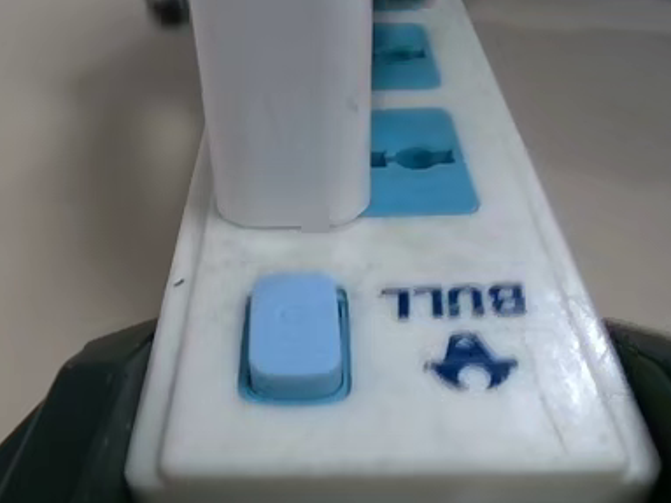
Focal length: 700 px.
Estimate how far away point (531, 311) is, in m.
0.09
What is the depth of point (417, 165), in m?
0.11
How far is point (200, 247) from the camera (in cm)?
9.5
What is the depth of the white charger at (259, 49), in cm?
8.4
